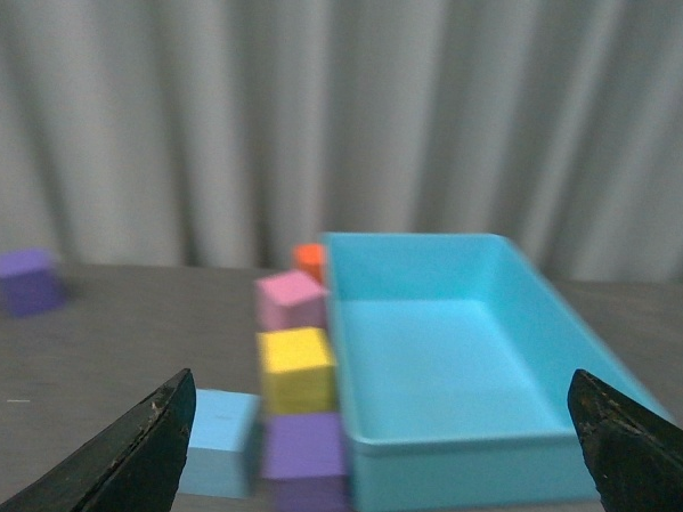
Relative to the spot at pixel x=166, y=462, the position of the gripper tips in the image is higher.
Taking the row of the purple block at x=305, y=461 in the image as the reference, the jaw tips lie above it.
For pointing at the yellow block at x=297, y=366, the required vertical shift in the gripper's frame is down.
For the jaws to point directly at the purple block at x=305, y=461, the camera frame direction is down.
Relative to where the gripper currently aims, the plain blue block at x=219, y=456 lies 4 inches to the left and 9 inches down.
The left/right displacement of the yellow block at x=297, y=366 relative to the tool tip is 2 inches to the left.
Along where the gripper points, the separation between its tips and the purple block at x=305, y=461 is 6 inches.
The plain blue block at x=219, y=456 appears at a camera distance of 14 inches.
